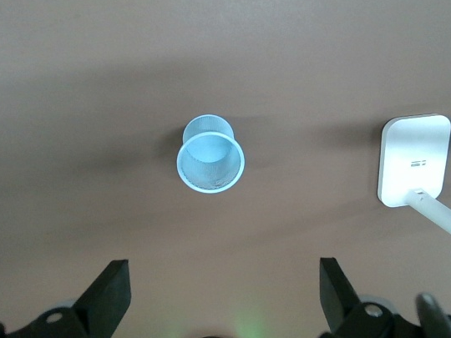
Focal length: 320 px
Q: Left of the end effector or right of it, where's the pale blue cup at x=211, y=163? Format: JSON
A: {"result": "left"}
